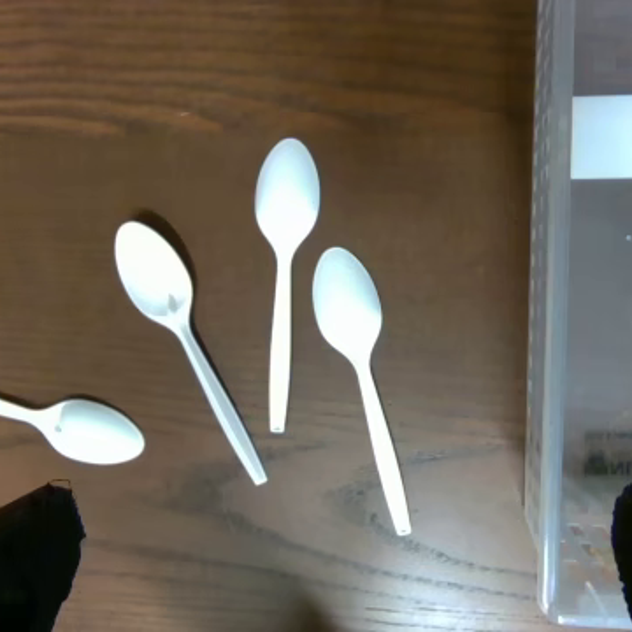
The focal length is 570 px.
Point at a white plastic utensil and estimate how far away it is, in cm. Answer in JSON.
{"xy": [150, 264], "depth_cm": 32.5}
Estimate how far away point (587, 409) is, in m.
0.315
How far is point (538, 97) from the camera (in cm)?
30.7
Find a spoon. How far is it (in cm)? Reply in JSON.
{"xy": [344, 295], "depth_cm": 32.5}
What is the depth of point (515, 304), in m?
0.318
